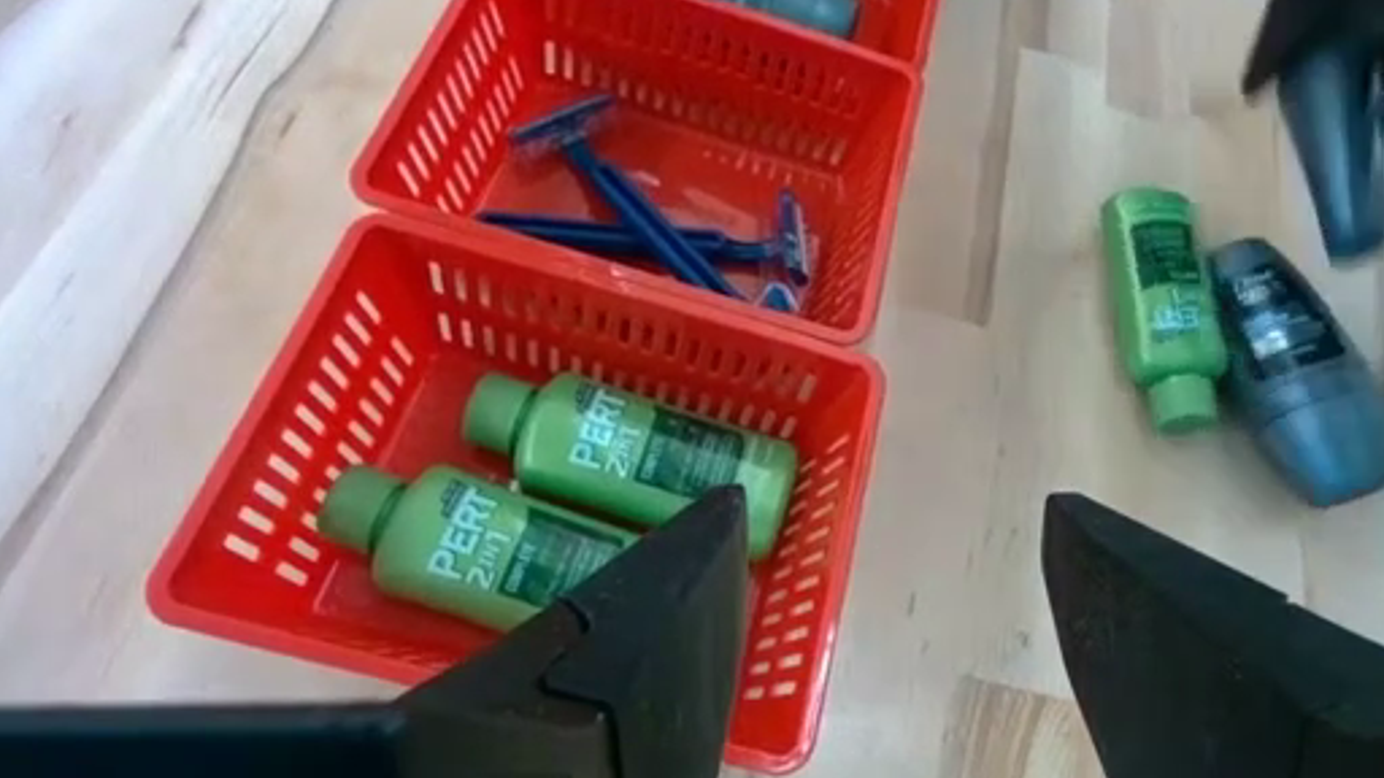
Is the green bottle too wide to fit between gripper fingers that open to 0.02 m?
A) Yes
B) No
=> A
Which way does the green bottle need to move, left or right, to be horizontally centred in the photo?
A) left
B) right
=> A
